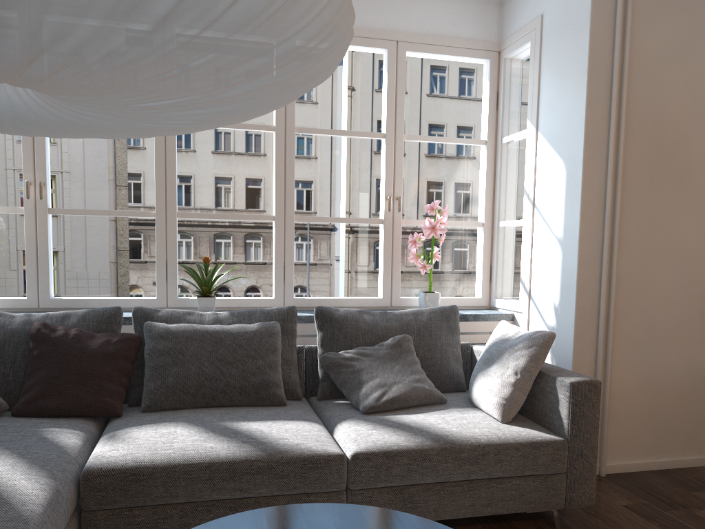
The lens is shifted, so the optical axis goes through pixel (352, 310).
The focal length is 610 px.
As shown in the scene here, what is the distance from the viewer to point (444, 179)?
52.4 m

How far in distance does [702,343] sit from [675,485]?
31.6 inches

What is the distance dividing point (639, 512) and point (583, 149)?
177 centimetres

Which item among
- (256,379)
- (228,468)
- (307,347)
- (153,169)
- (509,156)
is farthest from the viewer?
(153,169)

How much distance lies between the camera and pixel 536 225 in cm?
352

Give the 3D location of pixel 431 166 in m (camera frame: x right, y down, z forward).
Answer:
(6.80, -12.42, 52.53)

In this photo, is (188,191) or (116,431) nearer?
(116,431)

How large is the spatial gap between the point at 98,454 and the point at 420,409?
1.39m

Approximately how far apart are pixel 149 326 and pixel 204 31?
215cm

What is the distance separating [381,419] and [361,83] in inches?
2121

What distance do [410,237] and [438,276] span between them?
49.6 m

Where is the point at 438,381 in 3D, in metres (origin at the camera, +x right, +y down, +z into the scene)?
(0.46, 0.38, 3.22)

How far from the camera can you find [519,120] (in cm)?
2859

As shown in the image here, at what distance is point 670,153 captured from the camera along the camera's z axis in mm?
3212

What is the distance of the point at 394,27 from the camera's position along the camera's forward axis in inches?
148

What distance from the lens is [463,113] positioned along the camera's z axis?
2033 inches

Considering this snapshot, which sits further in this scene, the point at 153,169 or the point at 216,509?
the point at 153,169

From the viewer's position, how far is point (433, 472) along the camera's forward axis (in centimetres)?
241

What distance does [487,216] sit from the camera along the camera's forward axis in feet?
13.2

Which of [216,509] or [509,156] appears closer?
[216,509]

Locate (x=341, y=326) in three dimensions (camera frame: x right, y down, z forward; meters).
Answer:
(-0.06, 0.08, 3.19)

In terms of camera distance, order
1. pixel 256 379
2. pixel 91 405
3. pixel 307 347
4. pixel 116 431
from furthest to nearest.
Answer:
1. pixel 307 347
2. pixel 256 379
3. pixel 91 405
4. pixel 116 431

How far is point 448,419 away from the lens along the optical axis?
2.70 m
